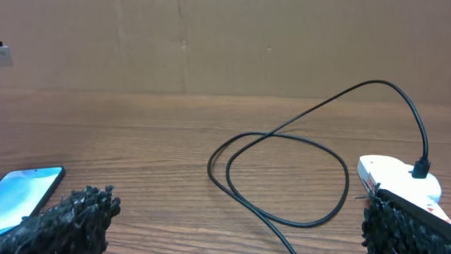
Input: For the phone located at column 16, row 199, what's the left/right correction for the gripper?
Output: Just about 275 mm left.
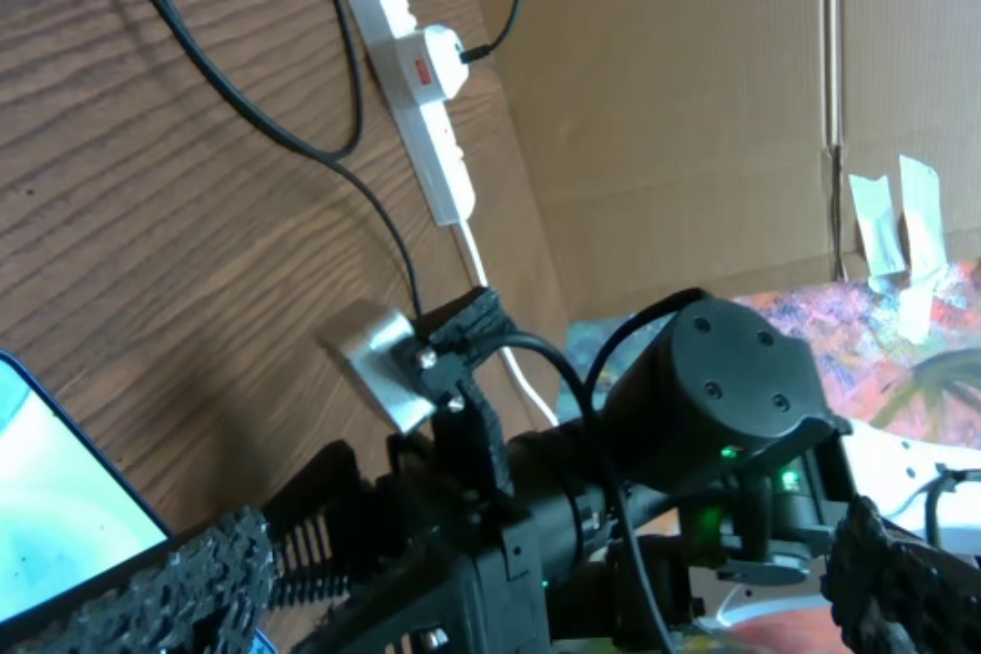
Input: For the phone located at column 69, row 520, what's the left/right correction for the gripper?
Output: Just about 149 mm left.
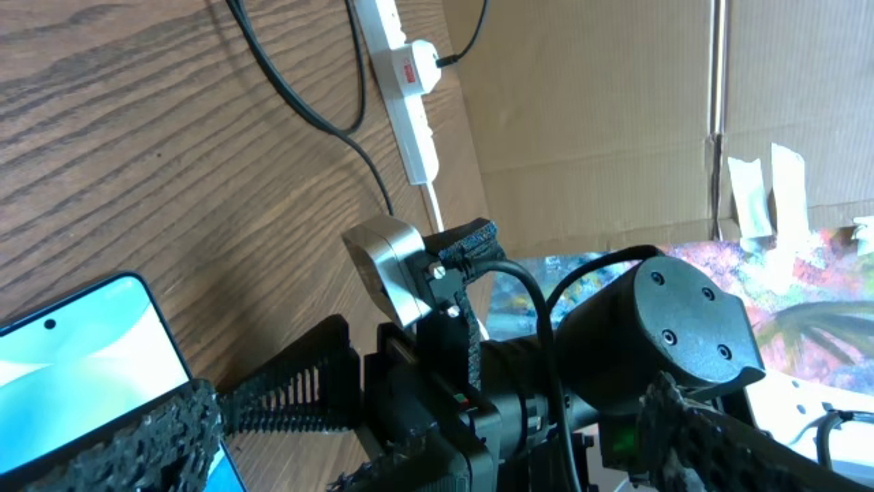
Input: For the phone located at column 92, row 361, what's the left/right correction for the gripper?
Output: Just about 128 mm left.
